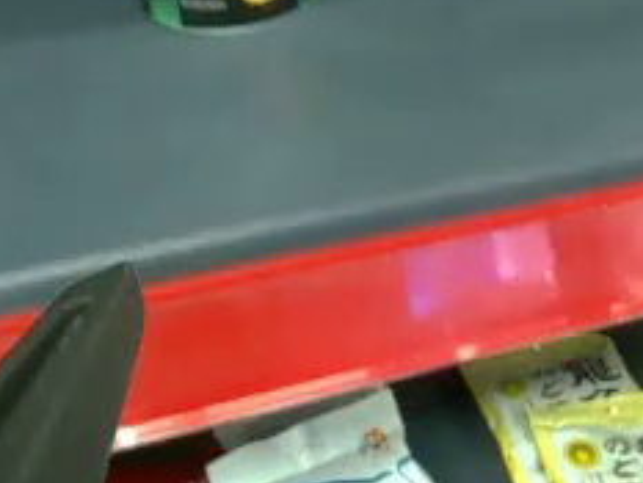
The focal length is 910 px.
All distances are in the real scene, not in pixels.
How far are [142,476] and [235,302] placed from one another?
1.621 ft

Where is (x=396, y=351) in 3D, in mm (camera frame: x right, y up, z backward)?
(21, -31, -246)

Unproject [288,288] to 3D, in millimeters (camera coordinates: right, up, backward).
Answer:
(-8, -13, -236)

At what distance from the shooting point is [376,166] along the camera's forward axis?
0.261 meters

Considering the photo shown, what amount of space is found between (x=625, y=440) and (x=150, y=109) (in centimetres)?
48.0

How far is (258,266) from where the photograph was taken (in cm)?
23.7

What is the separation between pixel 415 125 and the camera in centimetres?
27.9

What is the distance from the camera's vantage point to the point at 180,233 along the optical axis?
24.2 cm

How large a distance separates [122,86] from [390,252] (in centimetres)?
12.5

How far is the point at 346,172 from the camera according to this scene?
26.0 centimetres

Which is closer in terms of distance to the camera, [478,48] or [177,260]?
[177,260]

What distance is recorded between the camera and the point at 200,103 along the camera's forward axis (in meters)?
0.302

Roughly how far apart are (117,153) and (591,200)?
0.460 ft

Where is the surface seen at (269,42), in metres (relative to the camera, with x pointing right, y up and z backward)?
(-0.017, 0.069, -0.333)

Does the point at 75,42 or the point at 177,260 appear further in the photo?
the point at 75,42

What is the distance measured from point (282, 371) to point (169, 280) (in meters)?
0.037

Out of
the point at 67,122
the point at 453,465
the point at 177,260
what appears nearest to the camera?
the point at 177,260

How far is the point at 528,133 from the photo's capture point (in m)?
0.268

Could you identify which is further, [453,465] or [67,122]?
[453,465]

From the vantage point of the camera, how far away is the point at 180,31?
0.346m

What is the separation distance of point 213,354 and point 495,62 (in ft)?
0.474

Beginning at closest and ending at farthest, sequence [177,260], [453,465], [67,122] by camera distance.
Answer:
[177,260] < [67,122] < [453,465]

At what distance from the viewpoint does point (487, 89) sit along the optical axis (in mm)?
293
